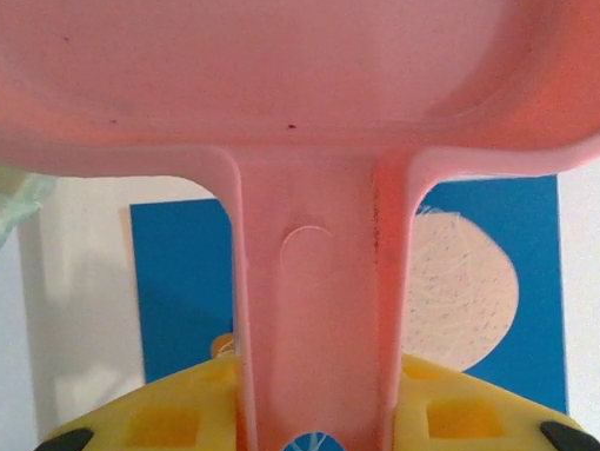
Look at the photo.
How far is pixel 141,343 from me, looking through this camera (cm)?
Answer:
around 70.2 cm
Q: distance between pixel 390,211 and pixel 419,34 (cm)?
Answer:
around 4.9 cm
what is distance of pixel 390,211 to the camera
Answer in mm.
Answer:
around 68 mm
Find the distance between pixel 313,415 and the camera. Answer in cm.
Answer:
around 7.2 cm
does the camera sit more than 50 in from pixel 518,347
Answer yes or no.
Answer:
no
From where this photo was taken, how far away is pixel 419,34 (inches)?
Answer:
around 3.8 in
